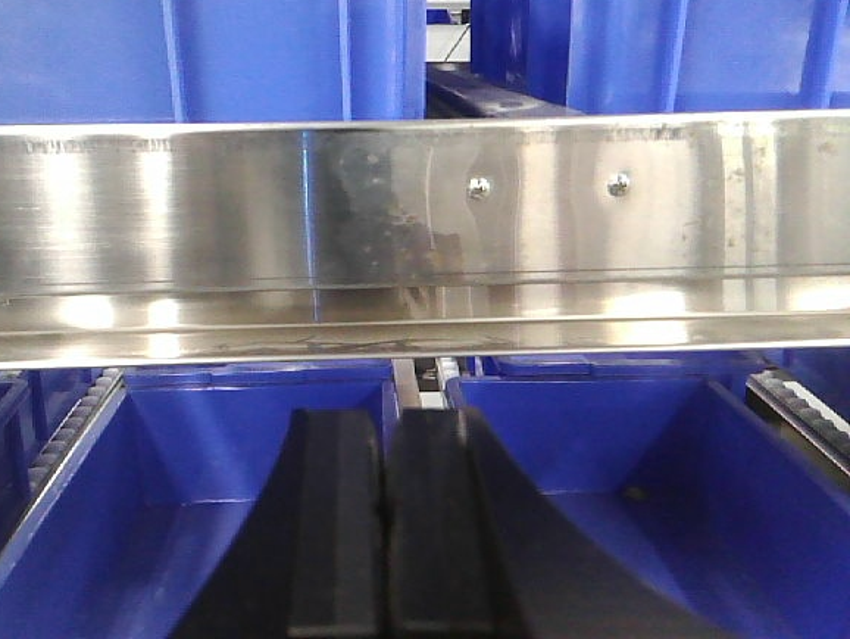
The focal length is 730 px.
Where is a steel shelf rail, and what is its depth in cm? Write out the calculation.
Position in the image: (71, 245)
Endpoints: (376, 125), (382, 354)
Span in the image = √((382 − 376)² + (354 − 125)²) = 229 px
Physical span ≈ 9.6 cm
Depth = focal length × physical span ÷ span in the image = 730 × 9.6 ÷ 229 = 30.6 cm
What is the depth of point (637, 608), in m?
0.066
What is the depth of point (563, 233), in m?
0.291
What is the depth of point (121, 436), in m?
0.904
